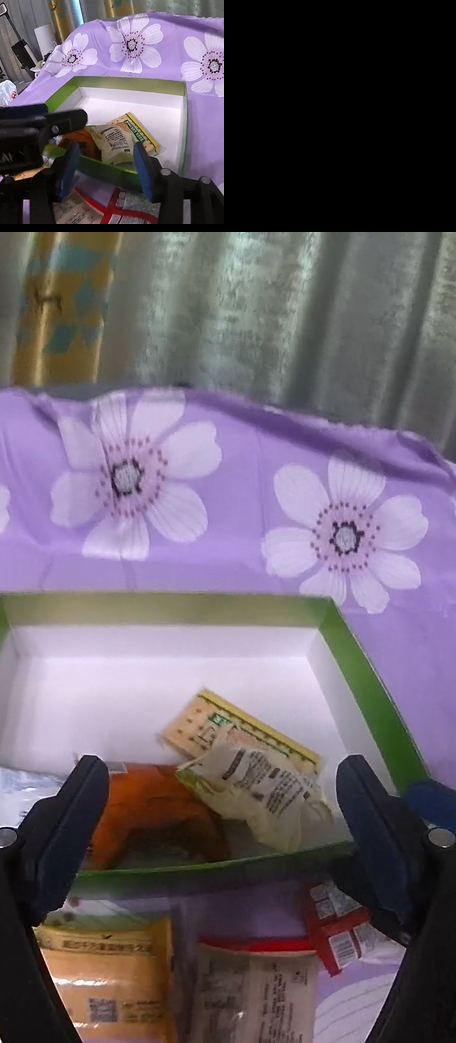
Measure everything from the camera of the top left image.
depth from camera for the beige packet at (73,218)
Roughly 14.0 centimeters from the viewpoint.
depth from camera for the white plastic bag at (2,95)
Roughly 63.1 centimeters from the viewpoint.
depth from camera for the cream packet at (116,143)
Roughly 18.2 centimeters from the viewpoint.
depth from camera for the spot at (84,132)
Roughly 20.8 centimeters from the viewpoint.
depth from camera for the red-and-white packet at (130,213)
Roughly 13.7 centimeters from the viewpoint.
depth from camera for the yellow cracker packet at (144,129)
Roughly 24.0 centimeters from the viewpoint.
